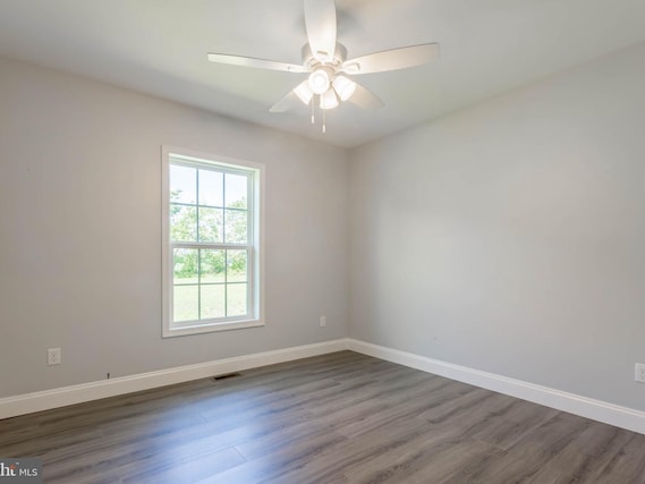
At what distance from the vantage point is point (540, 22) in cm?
217

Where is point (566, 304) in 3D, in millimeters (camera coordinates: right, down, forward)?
(1842, 471, 2702)

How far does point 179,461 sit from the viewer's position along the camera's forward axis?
1997 millimetres

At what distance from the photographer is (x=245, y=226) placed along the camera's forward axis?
386 centimetres

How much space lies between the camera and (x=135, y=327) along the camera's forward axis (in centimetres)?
307

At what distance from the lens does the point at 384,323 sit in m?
4.11

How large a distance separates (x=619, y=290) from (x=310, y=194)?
2.98m

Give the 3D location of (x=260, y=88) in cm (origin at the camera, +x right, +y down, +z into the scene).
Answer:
(-52, -128, 302)

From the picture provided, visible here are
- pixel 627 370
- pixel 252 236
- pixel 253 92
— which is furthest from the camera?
pixel 252 236

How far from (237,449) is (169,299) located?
5.20 ft

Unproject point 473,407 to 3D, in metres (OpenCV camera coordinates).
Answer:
(1.15, 1.27, 2.74)

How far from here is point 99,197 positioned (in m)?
2.92

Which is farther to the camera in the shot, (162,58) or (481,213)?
(481,213)

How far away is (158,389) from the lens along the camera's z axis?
308 cm

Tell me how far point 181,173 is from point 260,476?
2.63m

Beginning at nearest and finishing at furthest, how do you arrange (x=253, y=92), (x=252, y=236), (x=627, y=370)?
(x=627, y=370) → (x=253, y=92) → (x=252, y=236)

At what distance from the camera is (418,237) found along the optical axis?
3770 mm

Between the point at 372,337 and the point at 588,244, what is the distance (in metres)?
2.41

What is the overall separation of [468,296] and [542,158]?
1.32 metres

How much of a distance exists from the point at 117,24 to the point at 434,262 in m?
3.16

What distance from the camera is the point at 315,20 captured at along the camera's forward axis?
1.77 meters

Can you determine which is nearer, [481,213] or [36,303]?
[36,303]

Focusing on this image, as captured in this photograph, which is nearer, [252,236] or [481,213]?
[481,213]
